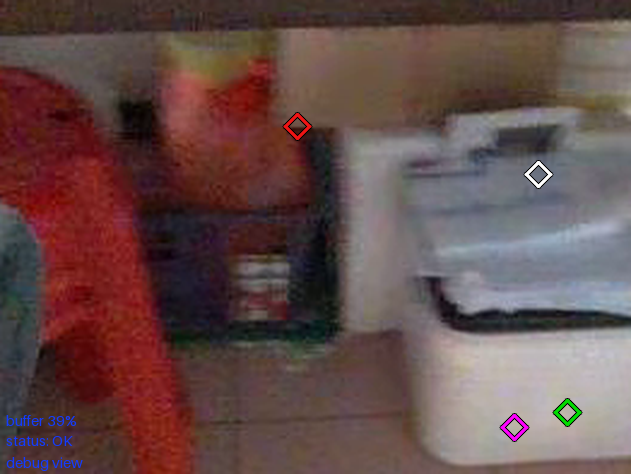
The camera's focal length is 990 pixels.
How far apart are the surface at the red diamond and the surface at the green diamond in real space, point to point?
roughly 41.5 centimetres

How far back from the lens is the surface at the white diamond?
roughly 105.1 centimetres

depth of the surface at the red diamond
roughly 106.9 centimetres

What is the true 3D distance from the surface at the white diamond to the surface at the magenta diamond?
roughly 26.9 centimetres

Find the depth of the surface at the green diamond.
roughly 103.9 centimetres

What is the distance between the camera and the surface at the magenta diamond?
roughly 105.4 centimetres

